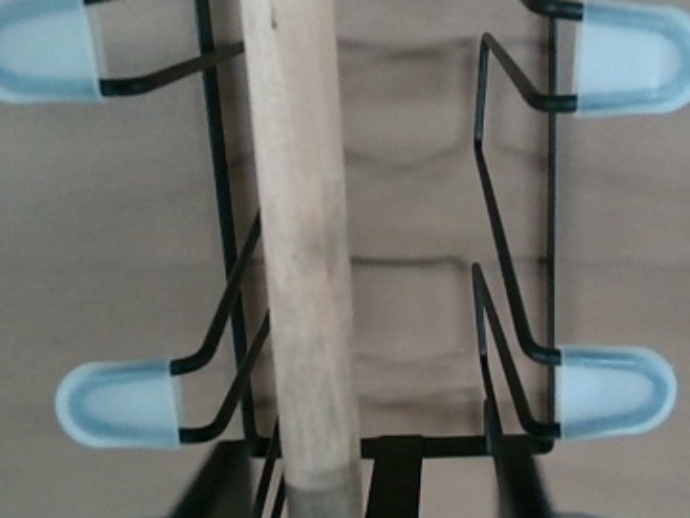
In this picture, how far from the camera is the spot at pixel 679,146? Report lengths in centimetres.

27.3 cm from the camera.

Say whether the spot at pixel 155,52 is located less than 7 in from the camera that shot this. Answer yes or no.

No.

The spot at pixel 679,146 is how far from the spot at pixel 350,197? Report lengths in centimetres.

Close to 13.0 cm.

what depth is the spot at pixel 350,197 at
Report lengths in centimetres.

Estimated at 29.7 cm.

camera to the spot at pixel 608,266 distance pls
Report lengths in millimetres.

The camera is 293 mm from the spot at pixel 608,266.

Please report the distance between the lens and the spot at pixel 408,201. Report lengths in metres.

0.294 m, roughly.

